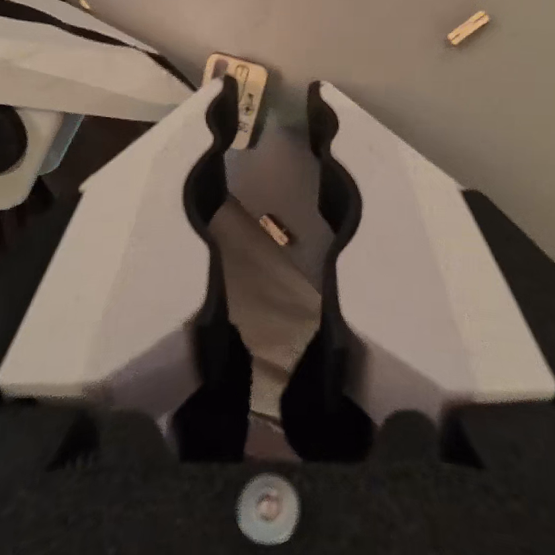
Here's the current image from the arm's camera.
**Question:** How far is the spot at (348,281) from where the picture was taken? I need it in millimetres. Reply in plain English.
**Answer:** About 80 millimeters.

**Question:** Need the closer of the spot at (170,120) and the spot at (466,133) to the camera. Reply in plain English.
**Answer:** The spot at (170,120) sits closer.

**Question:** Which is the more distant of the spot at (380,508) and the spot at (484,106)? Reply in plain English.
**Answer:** The spot at (484,106), I'd say.

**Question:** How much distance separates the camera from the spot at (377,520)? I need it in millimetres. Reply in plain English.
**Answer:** Maybe 56 millimeters.

